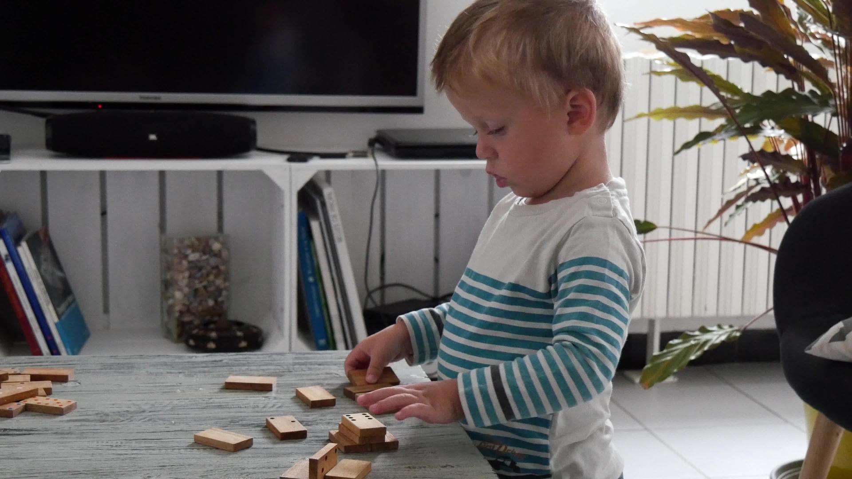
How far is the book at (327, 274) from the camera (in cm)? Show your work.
Edges: (314, 217), (344, 349)
True size ≈ 32.4 cm
Apparent size = √((344 - 314)² + (349 - 217)²) = 135 px
Focal length ≈ 920 px
Distance = focal length × true size / apparent size = 920 × 32.4 / 135 = 220.8 cm
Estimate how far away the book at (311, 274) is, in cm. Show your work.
Edges: (298, 213), (323, 350)
True size ≈ 33.4 cm
Apparent size = √((323 - 298)² + (350 - 213)²) = 139 px
Distance = focal length × true size / apparent size = 920 × 33.4 / 139 = 221.1 cm
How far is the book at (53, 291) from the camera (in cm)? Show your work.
Edges: (29, 232), (80, 352)
True size ≈ 30.9 cm
Apparent size = √((80 - 29)² + (352 - 232)²) = 130 px
Distance = focal length × true size / apparent size = 920 × 30.9 / 130 = 218.7 cm
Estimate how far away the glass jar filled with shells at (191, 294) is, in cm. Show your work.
Edges: (182, 236), (182, 341)
True size ≈ 26.3 cm
Apparent size = 341 - 236 = 105 px
Distance = focal length × true size / apparent size = 920 × 26.3 / 105 = 230.4 cm
